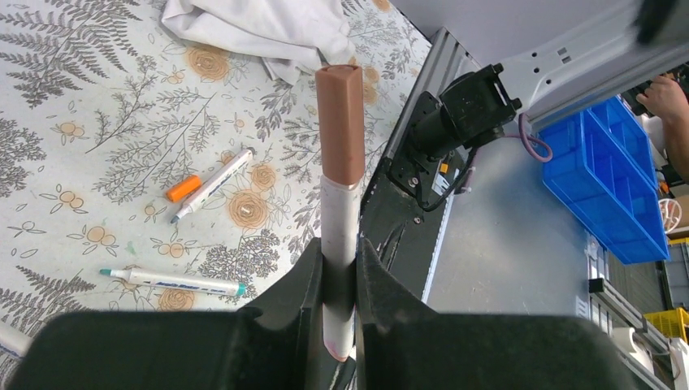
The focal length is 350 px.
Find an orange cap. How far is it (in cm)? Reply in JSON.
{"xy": [183, 188], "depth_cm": 31.6}
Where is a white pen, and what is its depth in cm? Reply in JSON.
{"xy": [338, 215], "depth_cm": 10.4}
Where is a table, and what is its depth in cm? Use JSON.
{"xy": [81, 97], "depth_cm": 30.3}
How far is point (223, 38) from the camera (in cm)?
38.7
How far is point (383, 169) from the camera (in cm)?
47.5
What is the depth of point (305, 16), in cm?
44.3
